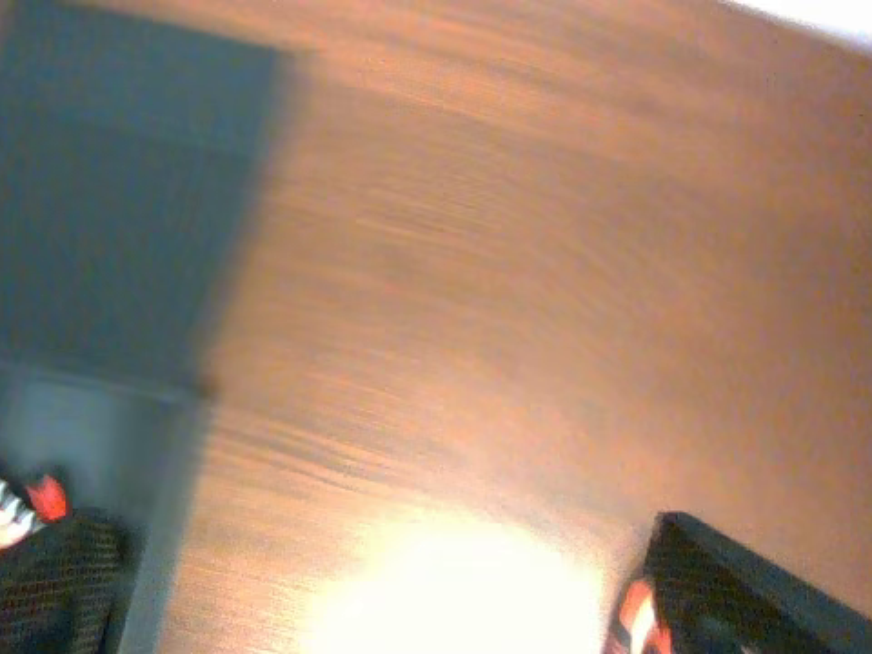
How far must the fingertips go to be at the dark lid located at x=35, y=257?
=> 12.7 in
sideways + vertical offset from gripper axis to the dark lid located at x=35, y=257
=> left 7.9 in; down 1.3 in
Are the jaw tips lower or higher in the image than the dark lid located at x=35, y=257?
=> lower
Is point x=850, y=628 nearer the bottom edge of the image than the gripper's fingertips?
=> yes
